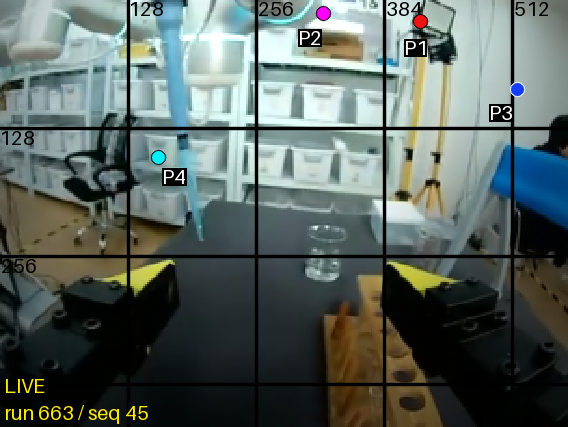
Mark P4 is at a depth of two hundred three centimetres.
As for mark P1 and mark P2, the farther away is mark P2.
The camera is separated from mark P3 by one hundred ninety-six centimetres.
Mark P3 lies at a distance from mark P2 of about two hundred seven centimetres.
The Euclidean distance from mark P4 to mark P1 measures two hundred six centimetres.
